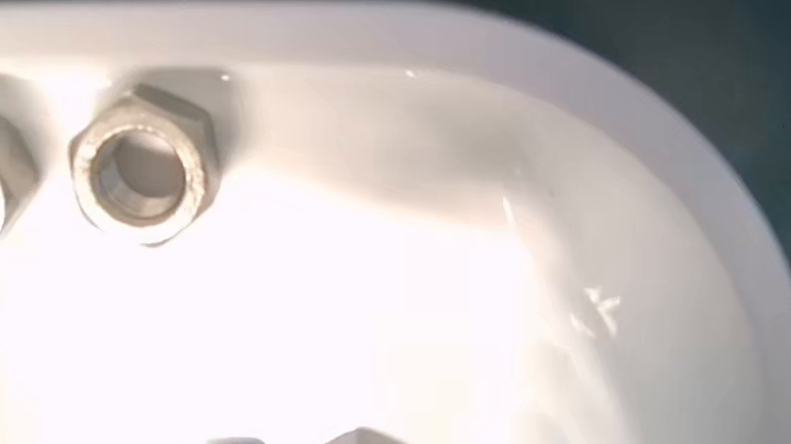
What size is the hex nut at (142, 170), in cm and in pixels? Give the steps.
True span ≈ 2.7 cm
Edge pixels: (90, 220), (204, 112)
Apparent span = √((204 - 90)² + (220 - 112)²) = 157 px
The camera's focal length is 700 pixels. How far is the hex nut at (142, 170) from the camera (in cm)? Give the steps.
Distance = focal length × true span / apparent span = 700 × 2.7 / 157 = 12.0 cm
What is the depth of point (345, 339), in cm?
13.9
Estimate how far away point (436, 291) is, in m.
0.137
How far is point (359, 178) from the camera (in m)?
0.131
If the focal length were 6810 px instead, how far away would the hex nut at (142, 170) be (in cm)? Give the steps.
Distance = focal length × true span / apparent span = 6810 × 2.7 / 157 = 117.1 cm
